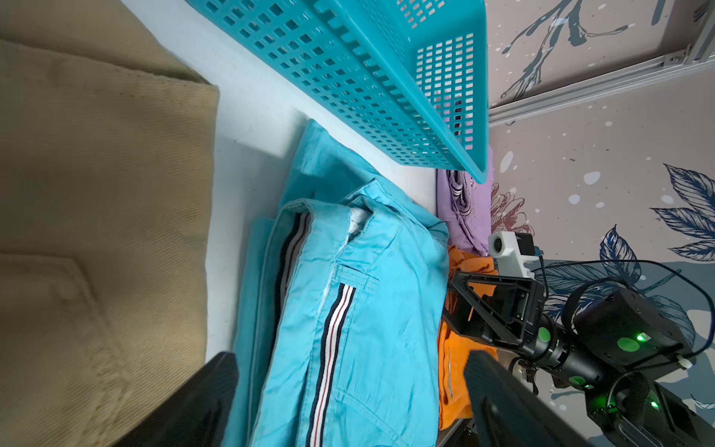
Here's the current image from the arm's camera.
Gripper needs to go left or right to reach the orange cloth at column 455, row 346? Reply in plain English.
Relative to the gripper, the orange cloth at column 455, row 346 is on the right.
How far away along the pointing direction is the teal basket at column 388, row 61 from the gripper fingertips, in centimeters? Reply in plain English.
Moving straight along its axis, the tool tip reaches the level of the teal basket at column 388, row 61 after 10.0 cm.
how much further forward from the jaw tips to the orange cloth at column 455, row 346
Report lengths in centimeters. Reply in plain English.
Ignoring sideways offset, the orange cloth at column 455, row 346 is ahead of the fingertips along the gripper's axis by 18.6 cm.
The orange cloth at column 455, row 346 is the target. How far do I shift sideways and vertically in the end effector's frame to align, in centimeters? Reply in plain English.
The in-plane displacement from the gripper axis to the orange cloth at column 455, row 346 amounts to 14.9 cm right and 23.5 cm down.
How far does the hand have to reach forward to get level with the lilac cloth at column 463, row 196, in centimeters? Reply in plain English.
The approach depth from the fingertips to the lilac cloth at column 463, row 196 is about 37.2 cm.
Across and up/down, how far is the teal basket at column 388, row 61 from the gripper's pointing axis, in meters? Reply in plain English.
To line the gripper up with the teal basket at column 388, row 61 in its own frame, it should move 0.019 m right and 0.098 m up.
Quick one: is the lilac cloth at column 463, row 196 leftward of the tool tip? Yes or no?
No
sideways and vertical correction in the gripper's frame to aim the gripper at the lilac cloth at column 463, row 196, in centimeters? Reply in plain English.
The in-plane displacement from the gripper axis to the lilac cloth at column 463, row 196 amounts to 20.4 cm right and 8.8 cm down.
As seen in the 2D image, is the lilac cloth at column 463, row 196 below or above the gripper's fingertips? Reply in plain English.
In the 2D image, the lilac cloth at column 463, row 196 is above the gripper's fingertips.
